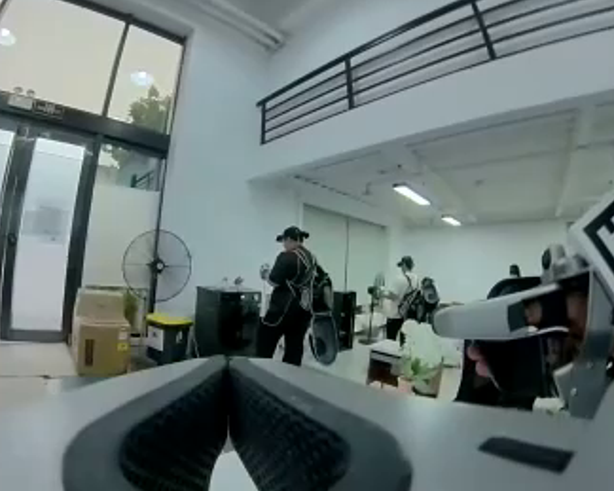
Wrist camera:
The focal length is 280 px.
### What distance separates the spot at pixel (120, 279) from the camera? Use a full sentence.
The range from the camera to the spot at pixel (120, 279) is 2.87m.

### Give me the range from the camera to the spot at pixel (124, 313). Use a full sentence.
The depth of the spot at pixel (124, 313) is 2.54m.

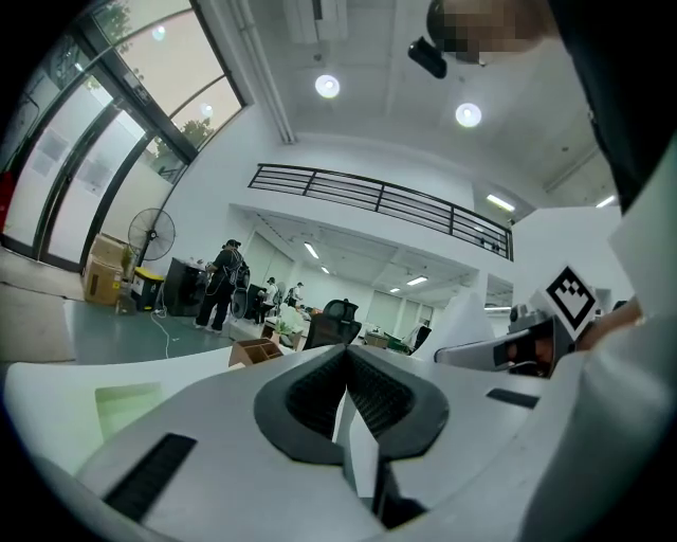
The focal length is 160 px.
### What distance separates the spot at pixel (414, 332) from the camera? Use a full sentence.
The range from the camera to the spot at pixel (414, 332) is 1.64m.

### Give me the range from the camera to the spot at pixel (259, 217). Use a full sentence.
The depth of the spot at pixel (259, 217) is 4.10m.

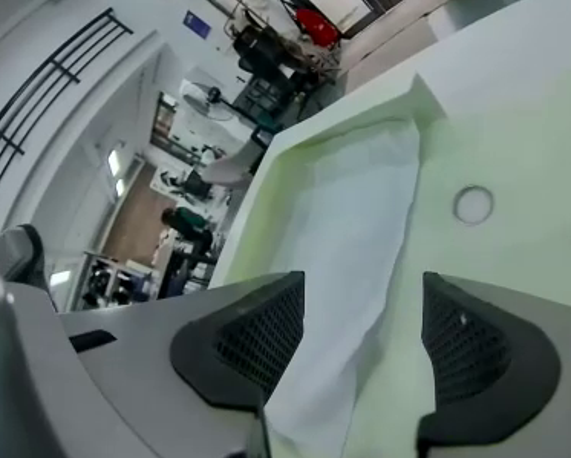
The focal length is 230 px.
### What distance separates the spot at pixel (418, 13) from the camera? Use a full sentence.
The range from the camera to the spot at pixel (418, 13) is 1.36m.

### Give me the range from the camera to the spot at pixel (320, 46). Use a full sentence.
The depth of the spot at pixel (320, 46) is 2.35m.

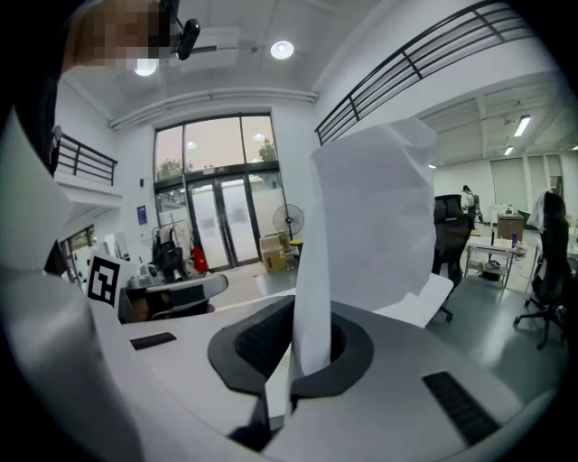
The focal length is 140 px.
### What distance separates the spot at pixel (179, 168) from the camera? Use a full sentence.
The range from the camera to the spot at pixel (179, 168) is 2.78m.

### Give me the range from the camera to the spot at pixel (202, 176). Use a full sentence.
The depth of the spot at pixel (202, 176) is 3.02m.

